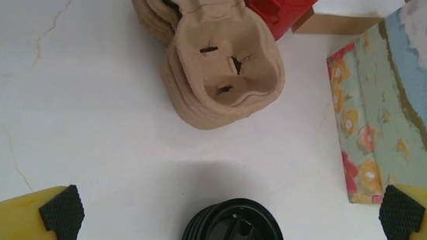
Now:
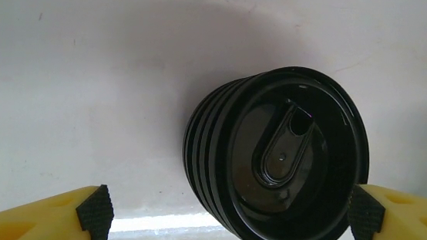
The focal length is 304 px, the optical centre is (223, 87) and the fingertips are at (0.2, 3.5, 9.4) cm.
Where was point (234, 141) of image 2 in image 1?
out of view
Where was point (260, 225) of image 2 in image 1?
out of view
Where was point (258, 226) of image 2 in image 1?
out of view
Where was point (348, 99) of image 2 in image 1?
[270, 214]
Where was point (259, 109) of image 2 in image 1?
[221, 222]
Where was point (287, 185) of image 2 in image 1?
out of view
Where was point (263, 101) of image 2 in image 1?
[223, 217]
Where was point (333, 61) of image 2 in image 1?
[268, 186]
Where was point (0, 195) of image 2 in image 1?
out of view
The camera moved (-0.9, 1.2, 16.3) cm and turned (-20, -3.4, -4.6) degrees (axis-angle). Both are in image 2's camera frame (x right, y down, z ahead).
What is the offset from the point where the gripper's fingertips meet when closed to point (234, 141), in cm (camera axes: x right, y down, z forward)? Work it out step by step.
Match in image 1: out of view, so can't triangulate
Estimated depth: about 14.1 cm
Right of the camera = (x - centre x) * depth / focal length = (234 - 223) * 14.1 / 304 = 0.5 cm
Down from the camera = (y - centre y) * depth / focal length = (141 - 87) * 14.1 / 304 = 2.5 cm
From the fingertips = (right, down, depth) - fingertips = (0.5, 2.5, 14.1) - (0.2, 3.5, 9.4) = (0.3, -1.0, 4.7) cm
Is that point where the fingertips would close? no
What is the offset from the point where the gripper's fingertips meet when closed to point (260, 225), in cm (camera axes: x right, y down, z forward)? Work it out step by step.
Match in image 1: out of view, so can't triangulate
Estimated depth: about 14.4 cm
Right of the camera = (x - centre x) * depth / focal length = (260 - 223) * 14.4 / 304 = 1.8 cm
Down from the camera = (y - centre y) * depth / focal length = (225 - 87) * 14.4 / 304 = 6.5 cm
From the fingertips = (right, down, depth) - fingertips = (1.8, 6.5, 14.4) - (0.2, 3.5, 9.4) = (1.6, 3.0, 5.0) cm
Is that point where the fingertips would close? no
